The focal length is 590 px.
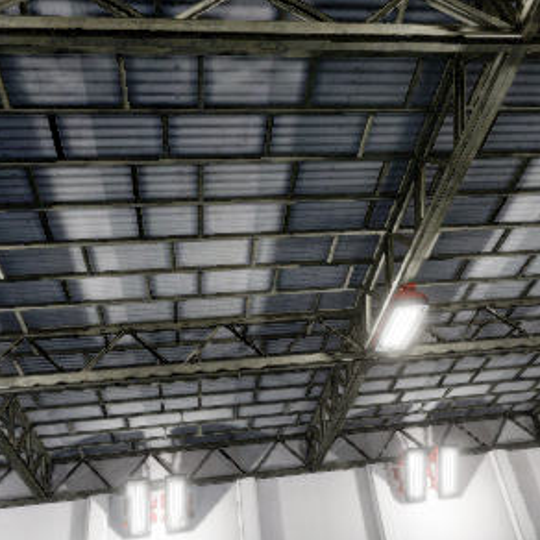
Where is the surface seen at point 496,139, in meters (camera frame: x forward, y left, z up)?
(8.85, -3.51, 2.05)

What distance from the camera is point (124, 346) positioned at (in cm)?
1296

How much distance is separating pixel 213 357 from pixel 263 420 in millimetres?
4590

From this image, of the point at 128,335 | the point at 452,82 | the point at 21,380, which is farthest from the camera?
the point at 128,335

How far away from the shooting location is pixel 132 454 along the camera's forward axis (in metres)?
18.4

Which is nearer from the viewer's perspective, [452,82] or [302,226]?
[452,82]

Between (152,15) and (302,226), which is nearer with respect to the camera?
(152,15)

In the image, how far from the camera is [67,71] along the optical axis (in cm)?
697

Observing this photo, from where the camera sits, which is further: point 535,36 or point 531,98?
point 531,98

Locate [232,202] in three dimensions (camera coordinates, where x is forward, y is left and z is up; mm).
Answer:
(9290, 588, 1111)

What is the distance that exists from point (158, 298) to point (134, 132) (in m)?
4.28

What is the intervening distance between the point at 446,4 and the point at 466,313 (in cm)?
883

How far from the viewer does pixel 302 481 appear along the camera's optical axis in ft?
60.3

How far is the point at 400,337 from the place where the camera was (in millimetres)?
10757

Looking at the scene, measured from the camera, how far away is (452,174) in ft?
25.0

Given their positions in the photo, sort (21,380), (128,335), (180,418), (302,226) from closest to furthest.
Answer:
(302,226), (21,380), (128,335), (180,418)

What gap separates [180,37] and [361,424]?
1586 centimetres

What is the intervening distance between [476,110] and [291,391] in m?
10.8

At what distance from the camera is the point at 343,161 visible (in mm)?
8887

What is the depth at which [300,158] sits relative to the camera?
8603 millimetres

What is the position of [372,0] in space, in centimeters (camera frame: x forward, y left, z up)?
(657, -121, 319)

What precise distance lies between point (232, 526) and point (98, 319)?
28.6ft

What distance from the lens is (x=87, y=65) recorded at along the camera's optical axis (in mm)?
6932
